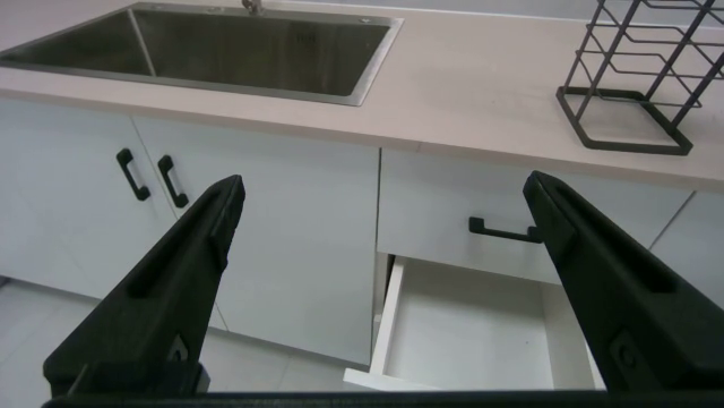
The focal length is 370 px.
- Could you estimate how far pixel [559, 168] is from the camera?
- 434 millimetres
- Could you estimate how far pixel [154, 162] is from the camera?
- 611 millimetres
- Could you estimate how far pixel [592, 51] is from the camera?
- 668 millimetres
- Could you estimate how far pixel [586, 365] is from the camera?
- 546 millimetres
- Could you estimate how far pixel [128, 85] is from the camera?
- 571 millimetres
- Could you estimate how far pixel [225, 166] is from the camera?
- 576 millimetres
